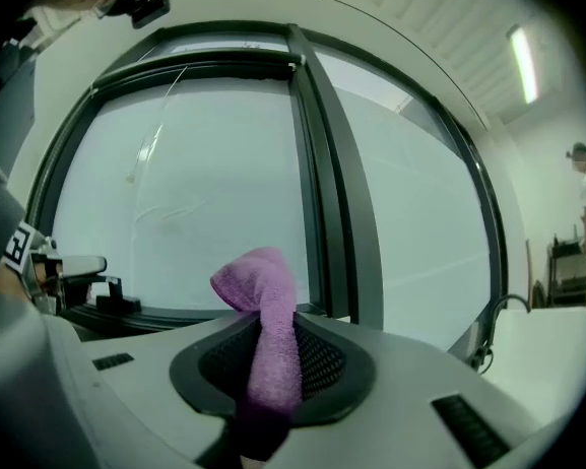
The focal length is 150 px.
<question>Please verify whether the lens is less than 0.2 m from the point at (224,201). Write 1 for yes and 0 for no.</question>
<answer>0</answer>
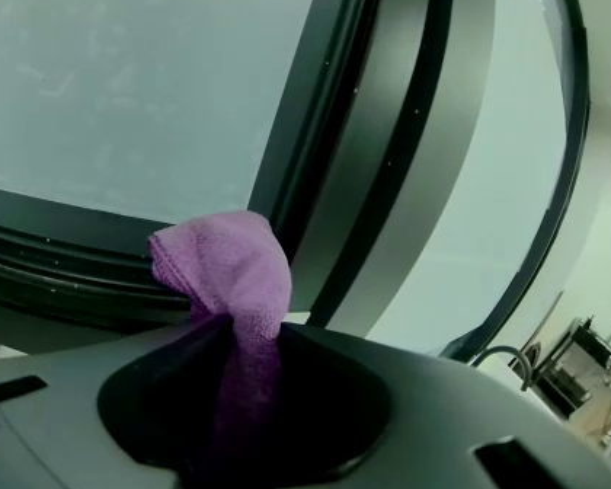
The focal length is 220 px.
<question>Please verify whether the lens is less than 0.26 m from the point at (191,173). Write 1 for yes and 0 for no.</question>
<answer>1</answer>
